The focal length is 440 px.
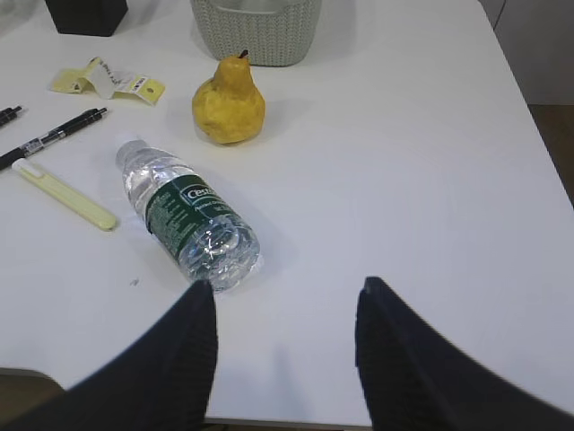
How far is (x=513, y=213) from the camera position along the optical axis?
40.4 centimetres

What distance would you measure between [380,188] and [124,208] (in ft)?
0.791

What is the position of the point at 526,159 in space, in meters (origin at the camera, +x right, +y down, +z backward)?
(0.240, -0.039, -0.446)

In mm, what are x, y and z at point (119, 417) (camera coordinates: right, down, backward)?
(-23, 30, -62)

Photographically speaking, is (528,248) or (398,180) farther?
(398,180)

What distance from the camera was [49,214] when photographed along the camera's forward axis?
40.2cm

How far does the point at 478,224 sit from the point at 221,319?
0.239 metres

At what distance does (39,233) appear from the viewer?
389 millimetres

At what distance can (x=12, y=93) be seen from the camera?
20.04 inches

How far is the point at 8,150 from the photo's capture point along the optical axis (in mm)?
453

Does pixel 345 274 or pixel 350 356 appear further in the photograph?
pixel 345 274

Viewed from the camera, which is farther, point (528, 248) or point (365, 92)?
point (365, 92)

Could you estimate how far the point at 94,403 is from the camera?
66 mm

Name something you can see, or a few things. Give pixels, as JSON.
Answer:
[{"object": "water bottle", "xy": [189, 224]}]

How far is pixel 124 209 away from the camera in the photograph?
406 mm

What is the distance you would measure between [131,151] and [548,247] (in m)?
0.371

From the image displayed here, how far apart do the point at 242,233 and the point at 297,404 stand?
0.125 m

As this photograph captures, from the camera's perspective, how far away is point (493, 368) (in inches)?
12.57
